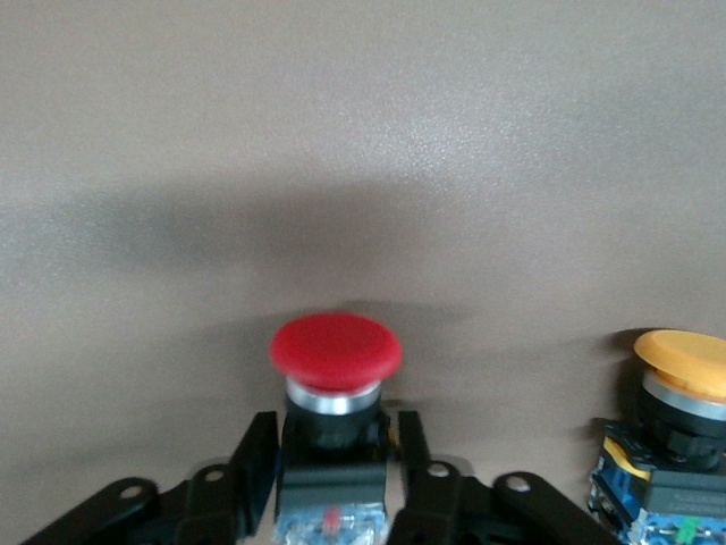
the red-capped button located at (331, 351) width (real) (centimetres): 3.8
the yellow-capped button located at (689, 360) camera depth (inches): 5.3
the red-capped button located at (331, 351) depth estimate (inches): 4.9
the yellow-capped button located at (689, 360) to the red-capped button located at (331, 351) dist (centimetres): 11.1
